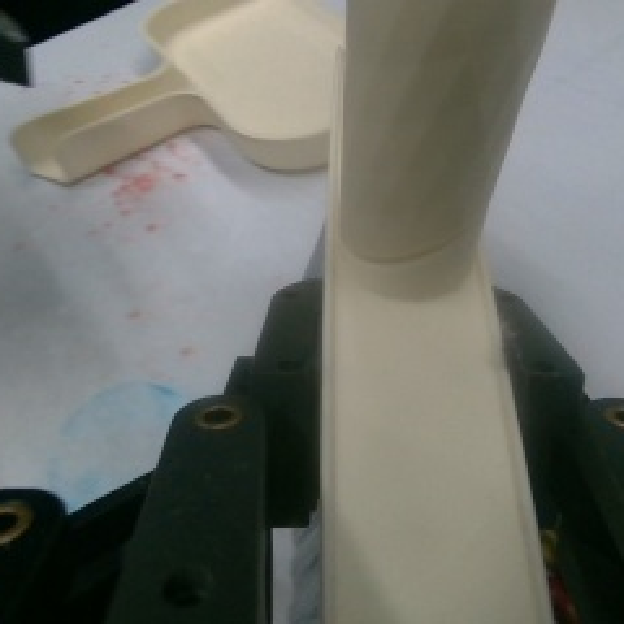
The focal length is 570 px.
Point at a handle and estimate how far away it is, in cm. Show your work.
Location: (71, 141)
Edges: (26, 162), (193, 89)
Apparent span = sqrt((193 - 26)**2 + (162 - 89)**2) = 182 px
Actual span ~ 8.4 cm
Distance = focal length * actual span / apparent span = 570 * 8.4 / 182 = 26.3 cm
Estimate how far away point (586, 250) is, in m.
0.196
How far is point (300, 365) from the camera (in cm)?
8.3
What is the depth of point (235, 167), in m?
0.250
